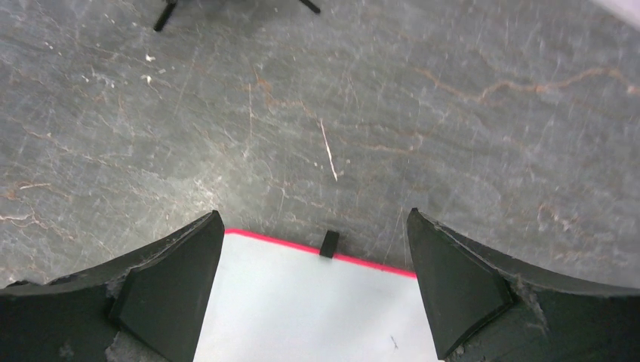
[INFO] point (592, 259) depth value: 0.33 m
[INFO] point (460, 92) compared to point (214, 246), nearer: point (214, 246)
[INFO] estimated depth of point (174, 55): 0.37 m
